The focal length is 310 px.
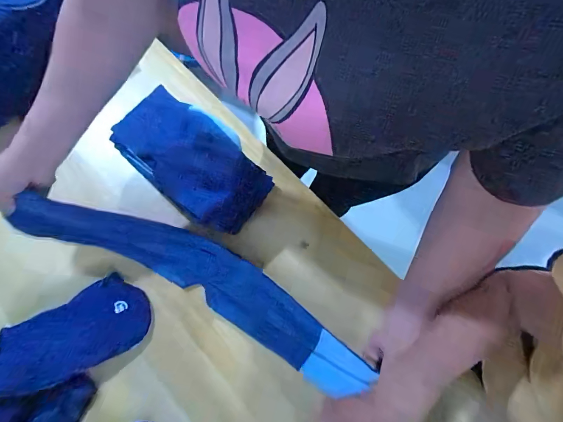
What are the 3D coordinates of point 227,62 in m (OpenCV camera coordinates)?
(-0.042, -0.116, 0.234)

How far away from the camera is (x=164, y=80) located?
645mm

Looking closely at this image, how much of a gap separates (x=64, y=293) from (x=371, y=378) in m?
0.564

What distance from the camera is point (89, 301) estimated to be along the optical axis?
57.0cm

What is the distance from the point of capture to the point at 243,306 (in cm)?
58.9

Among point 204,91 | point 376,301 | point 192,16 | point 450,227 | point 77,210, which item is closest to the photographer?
point 192,16

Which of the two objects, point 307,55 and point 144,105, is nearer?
point 307,55

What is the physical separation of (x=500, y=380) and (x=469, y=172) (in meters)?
0.310

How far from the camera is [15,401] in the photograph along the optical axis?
513 mm

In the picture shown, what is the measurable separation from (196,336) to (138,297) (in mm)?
128

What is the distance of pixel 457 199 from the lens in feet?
1.153

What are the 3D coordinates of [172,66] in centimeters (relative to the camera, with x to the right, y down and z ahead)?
(-23.4, -31.2, 64.7)

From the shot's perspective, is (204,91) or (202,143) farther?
(204,91)

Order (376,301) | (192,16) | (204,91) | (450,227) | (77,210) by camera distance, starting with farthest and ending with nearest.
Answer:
(204,91) > (376,301) > (77,210) > (450,227) > (192,16)

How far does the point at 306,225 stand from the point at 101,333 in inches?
16.70

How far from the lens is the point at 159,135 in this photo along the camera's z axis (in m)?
0.554

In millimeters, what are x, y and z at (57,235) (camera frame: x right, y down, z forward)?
(-369, 38, 520)

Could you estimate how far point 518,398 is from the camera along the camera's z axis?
1.345 ft

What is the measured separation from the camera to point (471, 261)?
34.0cm

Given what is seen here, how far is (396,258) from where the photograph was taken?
609 millimetres

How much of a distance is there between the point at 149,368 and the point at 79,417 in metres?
0.118

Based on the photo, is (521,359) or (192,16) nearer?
(192,16)

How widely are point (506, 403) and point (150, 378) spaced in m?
0.578
